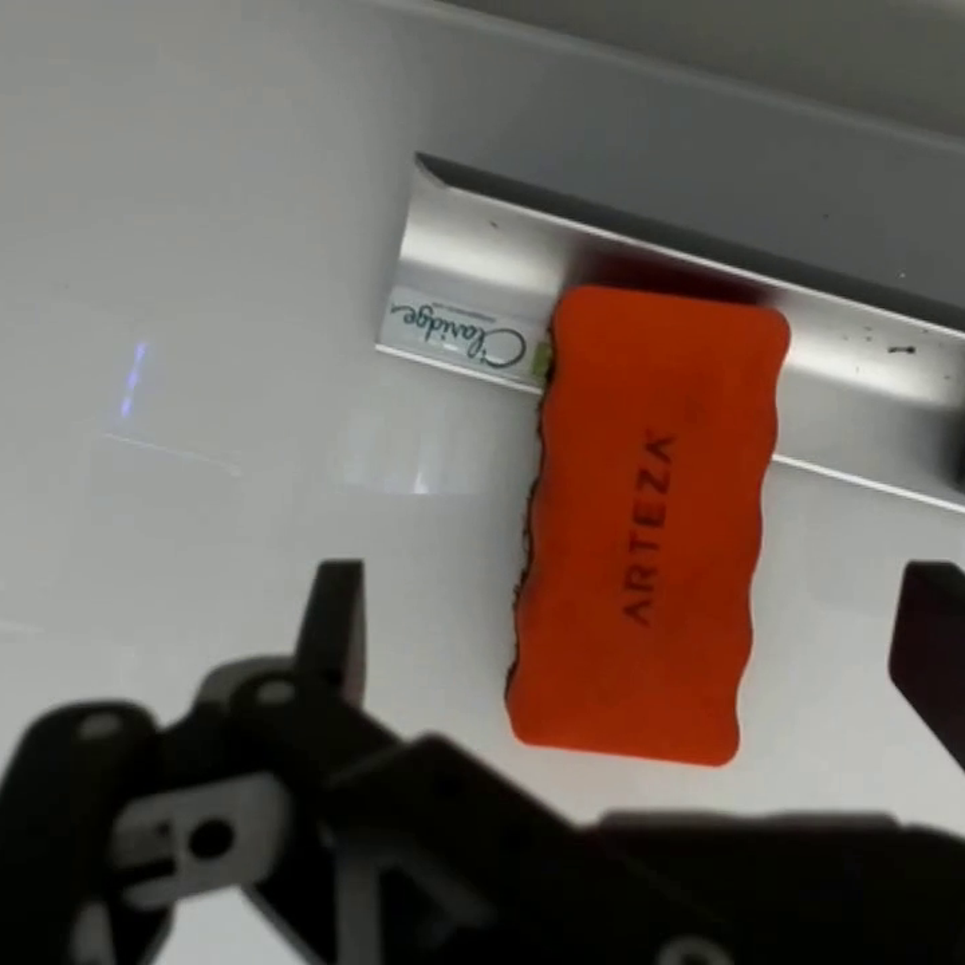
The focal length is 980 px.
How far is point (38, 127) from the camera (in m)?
0.262
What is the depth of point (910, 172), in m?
0.253
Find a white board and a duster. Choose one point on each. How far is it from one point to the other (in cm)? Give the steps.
White board: pixel (20, 697), depth ~ 29.3 cm
Duster: pixel (650, 523), depth ~ 23.5 cm
Difference in the image plane ~ 18.3 cm
Depth difference = 29.3 - 23.5 = 5.8 cm
Distance = sqrt(difference in the image plane**2 + depth difference**2) = sqrt(18.3**2 + 5.8**2) = 19.2 cm
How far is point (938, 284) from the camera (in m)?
0.256
